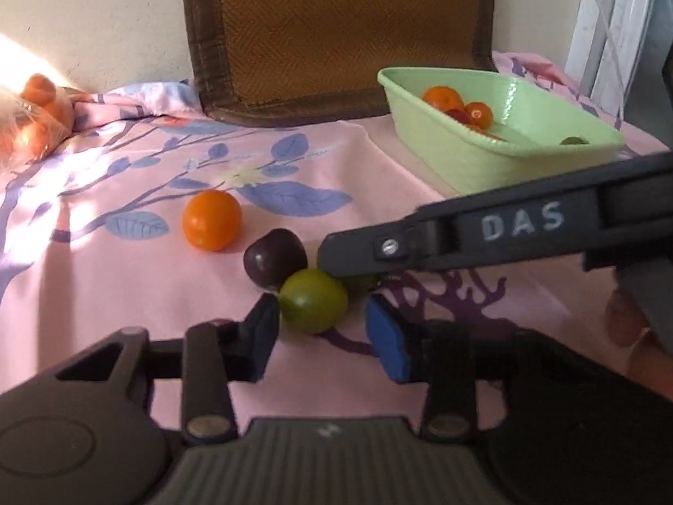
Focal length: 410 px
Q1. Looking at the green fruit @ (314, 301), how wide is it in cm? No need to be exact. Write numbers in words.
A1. Three centimetres.

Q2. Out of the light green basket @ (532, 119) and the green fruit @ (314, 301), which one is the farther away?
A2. The light green basket.

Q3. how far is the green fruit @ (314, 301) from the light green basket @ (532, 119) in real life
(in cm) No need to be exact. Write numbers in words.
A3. Thirty-two centimetres.

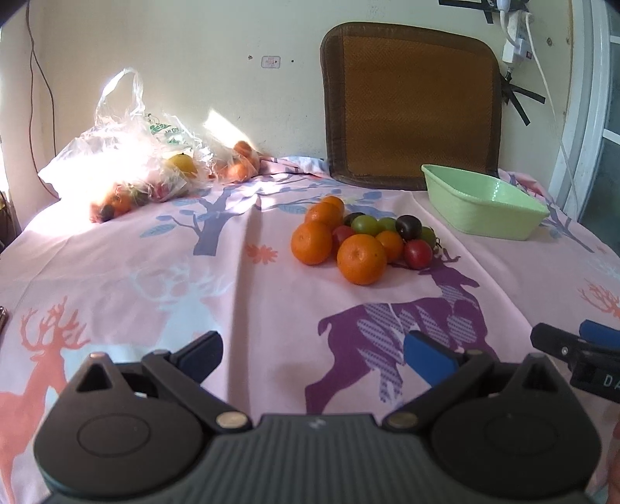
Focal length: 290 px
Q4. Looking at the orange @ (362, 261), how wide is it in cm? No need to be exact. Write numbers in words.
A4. Four centimetres.

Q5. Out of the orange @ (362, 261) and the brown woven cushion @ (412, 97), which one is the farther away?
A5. The brown woven cushion.

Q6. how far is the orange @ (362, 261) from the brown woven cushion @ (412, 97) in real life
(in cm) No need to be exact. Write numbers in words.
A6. Forty-two centimetres.

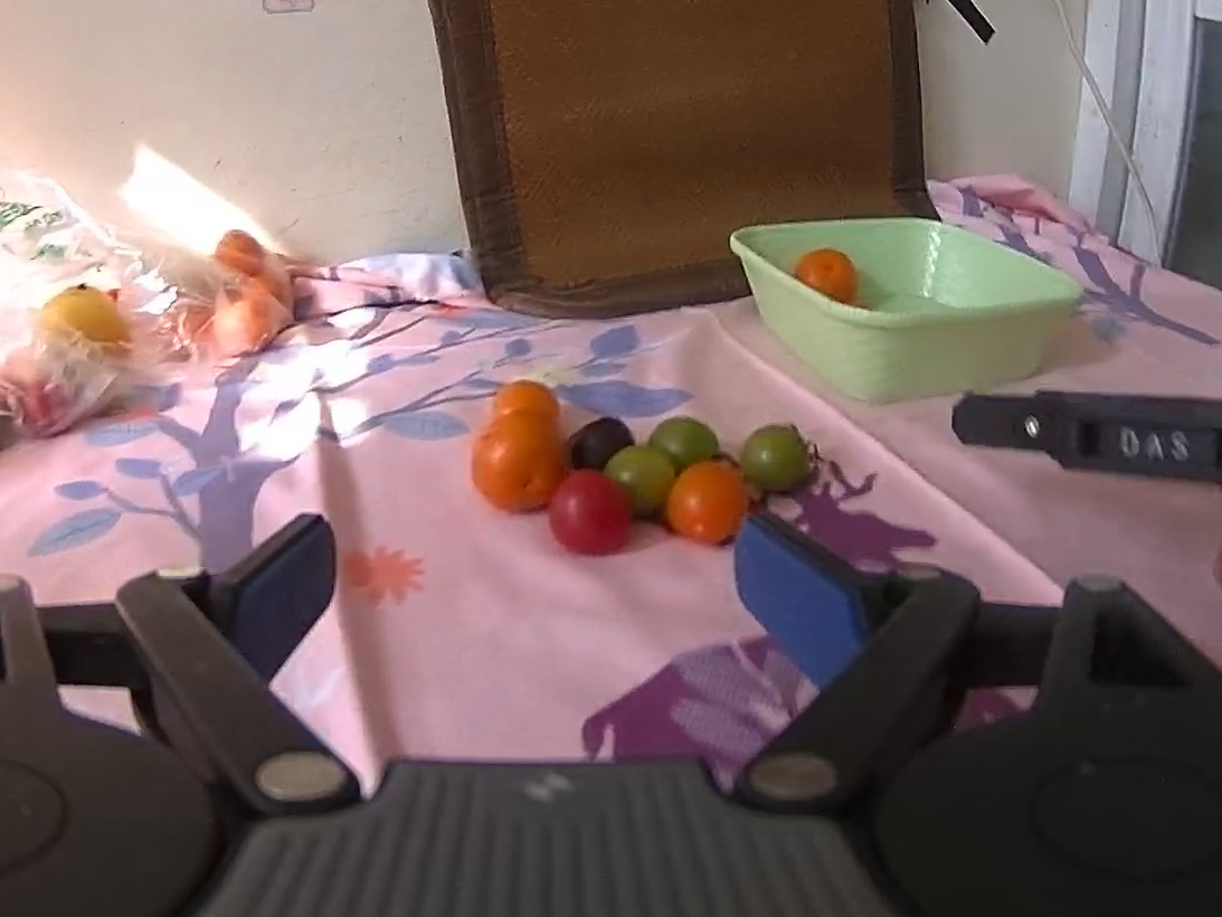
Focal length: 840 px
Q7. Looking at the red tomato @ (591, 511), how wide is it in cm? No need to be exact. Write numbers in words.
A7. Three centimetres.

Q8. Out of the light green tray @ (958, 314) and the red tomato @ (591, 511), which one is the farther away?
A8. The light green tray.

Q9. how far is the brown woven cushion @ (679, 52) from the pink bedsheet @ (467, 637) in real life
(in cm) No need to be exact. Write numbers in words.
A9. Forty-five centimetres.

